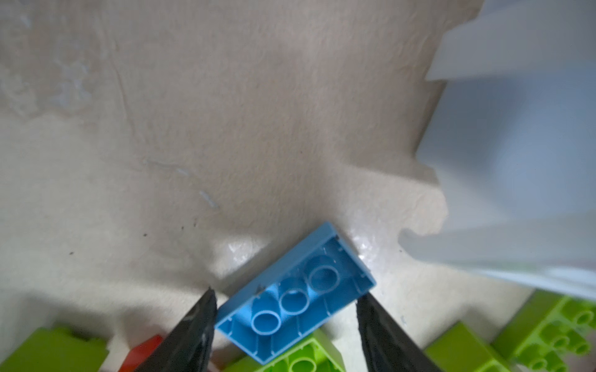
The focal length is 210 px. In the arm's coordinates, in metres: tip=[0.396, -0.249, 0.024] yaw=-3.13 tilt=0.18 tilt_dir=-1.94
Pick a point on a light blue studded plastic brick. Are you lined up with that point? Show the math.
Light blue studded plastic brick: at (295, 292)
Spot straight below the gripper: (284, 300)
Gap right in the picture ≈ 0.004 m
Gap up in the picture ≈ 0.009 m
Picture right, in the arm's axes = (cos(yaw), sin(yaw)) = (cos(-3.13), sin(-3.13)) = (-1.000, -0.012)
Picture up, in the arm's axes = (-sin(yaw), cos(yaw)) = (0.012, -1.000)
Move = gap right · picture right + gap up · picture up = 0.004 · (-1.000, -0.012) + 0.009 · (0.012, -1.000) = (-0.004, -0.009) m
Target = tip + move = (0.396, -0.249) + (-0.004, -0.009) = (0.392, -0.258) m
Length of the move = √((-0.004)² + (-0.009)²) = 0.010 m
Lined up (within 0.02 m)? 0.010 < 0.02, so yes
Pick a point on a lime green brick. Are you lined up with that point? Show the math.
Lime green brick: at (303, 360)
Spot straight below the gripper: (284, 300)
Gap right in the picture ≈ 0.010 m
Gap up in the picture ≈ -0.037 m
Picture right, in the arm's axes = (cos(yaw), sin(yaw)) = (cos(-3.13), sin(-3.13)) = (-1.000, -0.012)
Picture up, in the arm's axes = (-sin(yaw), cos(yaw)) = (0.012, -1.000)
Move = gap right · picture right + gap up · picture up = 0.010 · (-1.000, -0.012) + (-0.037) · (0.012, -1.000) = (-0.010, 0.037) m
Target = tip + move = (0.396, -0.249) + (-0.010, 0.037) = (0.386, -0.212) m
Length of the move = √((-0.010)² + 0.037²) = 0.038 m
Lined up (within 0.02 m)? 0.038 ≥ 0.02, so no
